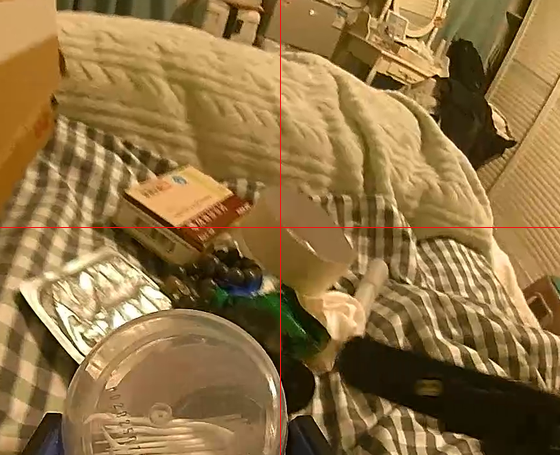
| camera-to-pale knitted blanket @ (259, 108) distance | 38.3cm. |
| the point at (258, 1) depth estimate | 174.0cm. |
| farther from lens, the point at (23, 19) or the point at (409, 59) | The point at (409, 59). |
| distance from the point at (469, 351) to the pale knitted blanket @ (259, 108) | 28.2cm. |
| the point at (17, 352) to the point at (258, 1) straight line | 197.9cm. |
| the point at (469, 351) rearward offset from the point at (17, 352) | 12.7cm. |
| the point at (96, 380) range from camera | 9.6cm. |
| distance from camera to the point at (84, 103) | 31.4cm. |
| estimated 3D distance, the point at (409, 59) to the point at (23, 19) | 231.8cm. |
